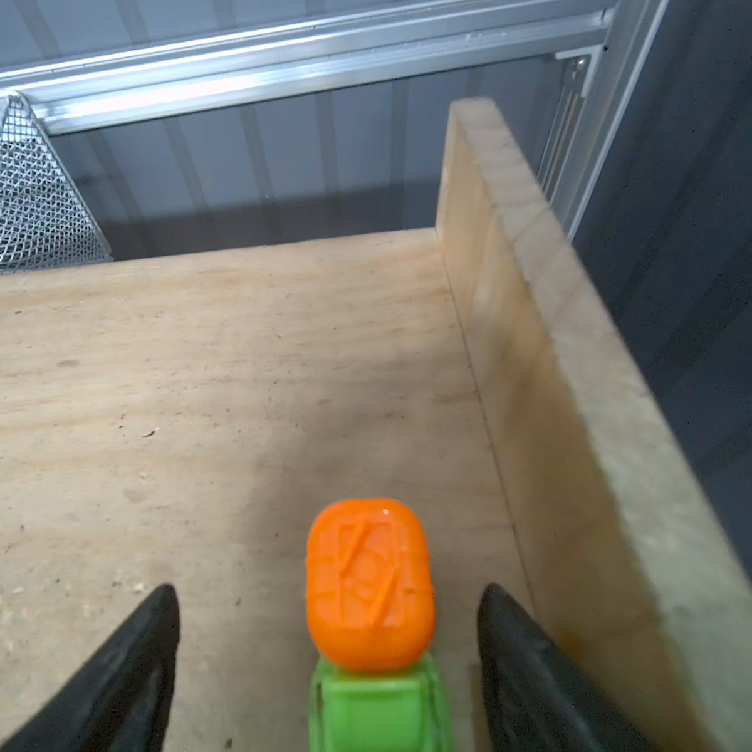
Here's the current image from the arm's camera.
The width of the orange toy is 2.4 centimetres.
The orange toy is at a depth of 8.0 centimetres.
